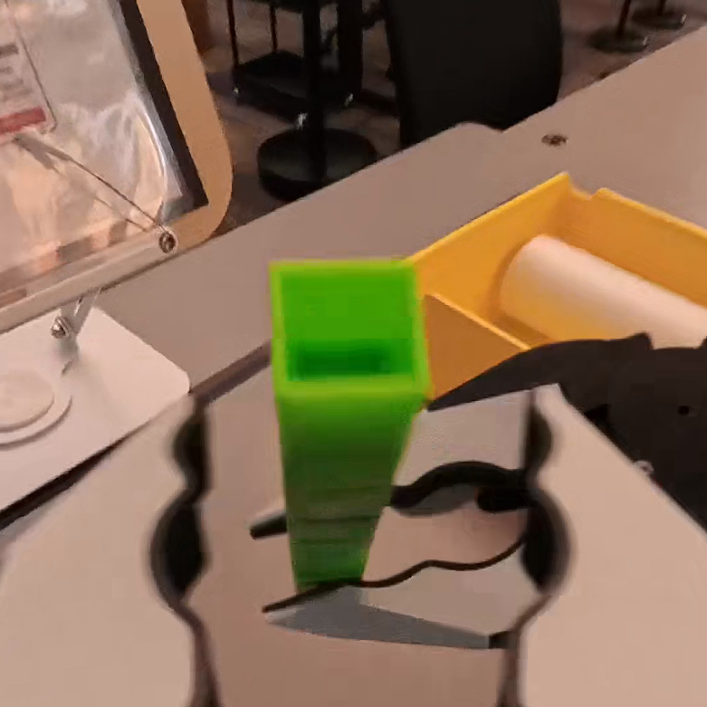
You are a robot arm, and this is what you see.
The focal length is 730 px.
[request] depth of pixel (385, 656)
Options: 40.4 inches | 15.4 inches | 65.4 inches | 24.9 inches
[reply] 15.4 inches
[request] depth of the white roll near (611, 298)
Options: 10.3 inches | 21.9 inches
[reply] 21.9 inches
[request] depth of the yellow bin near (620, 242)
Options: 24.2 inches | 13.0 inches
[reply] 24.2 inches
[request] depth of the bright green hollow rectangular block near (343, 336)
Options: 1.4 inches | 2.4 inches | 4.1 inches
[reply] 4.1 inches
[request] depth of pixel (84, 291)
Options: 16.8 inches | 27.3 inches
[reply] 16.8 inches
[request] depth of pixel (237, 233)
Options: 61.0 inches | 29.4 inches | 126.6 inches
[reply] 29.4 inches
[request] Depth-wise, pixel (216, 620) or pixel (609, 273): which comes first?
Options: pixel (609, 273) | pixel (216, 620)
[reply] pixel (216, 620)
